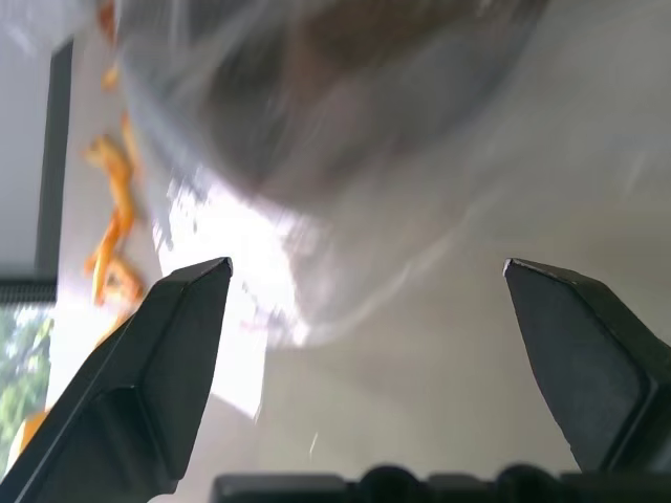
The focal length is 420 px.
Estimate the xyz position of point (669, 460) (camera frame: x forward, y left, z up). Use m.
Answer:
(0.060, -0.049, -0.031)

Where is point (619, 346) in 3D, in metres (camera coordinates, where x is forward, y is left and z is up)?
(0.065, -0.046, -0.015)

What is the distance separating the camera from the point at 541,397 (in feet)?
0.311

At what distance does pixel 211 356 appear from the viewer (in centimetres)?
8.6

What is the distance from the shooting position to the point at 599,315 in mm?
71

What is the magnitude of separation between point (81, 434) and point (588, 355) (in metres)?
0.082

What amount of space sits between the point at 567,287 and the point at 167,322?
0.241 ft

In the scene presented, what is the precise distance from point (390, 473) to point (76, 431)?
4.3cm

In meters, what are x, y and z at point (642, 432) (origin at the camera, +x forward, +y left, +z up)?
(0.062, -0.047, -0.027)

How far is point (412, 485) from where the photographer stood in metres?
0.053

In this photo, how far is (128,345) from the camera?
6.5cm

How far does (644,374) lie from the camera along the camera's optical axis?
0.060 m

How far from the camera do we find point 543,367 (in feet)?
0.283

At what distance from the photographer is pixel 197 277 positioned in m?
0.081

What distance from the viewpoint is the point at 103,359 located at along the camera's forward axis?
0.209 ft
